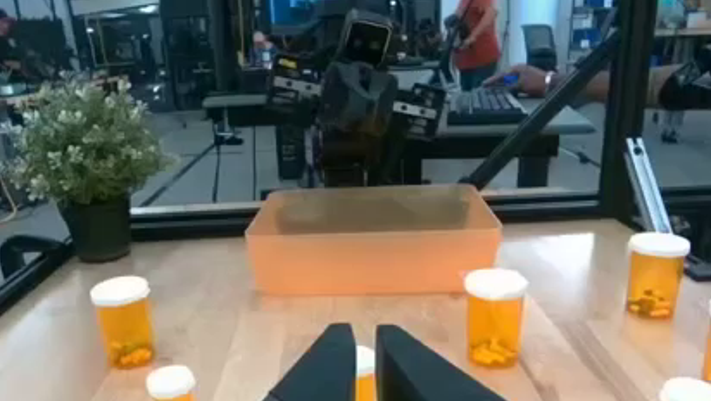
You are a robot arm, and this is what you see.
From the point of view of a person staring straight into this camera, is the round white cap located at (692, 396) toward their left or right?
Left.
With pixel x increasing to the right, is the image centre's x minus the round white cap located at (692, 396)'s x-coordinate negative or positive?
Negative.
